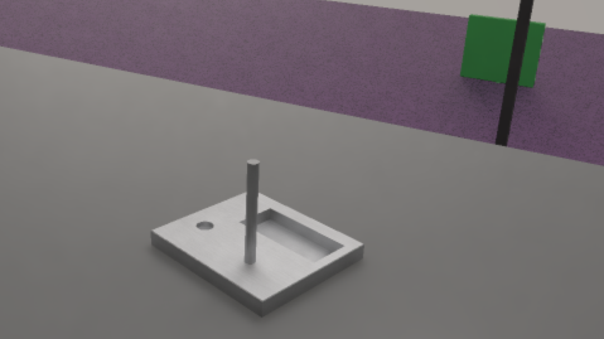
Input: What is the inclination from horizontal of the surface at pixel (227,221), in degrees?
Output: 0
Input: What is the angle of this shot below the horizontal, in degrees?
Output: 24
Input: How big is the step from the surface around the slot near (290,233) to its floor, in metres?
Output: 0.009
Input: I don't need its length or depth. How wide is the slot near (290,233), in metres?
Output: 0.029
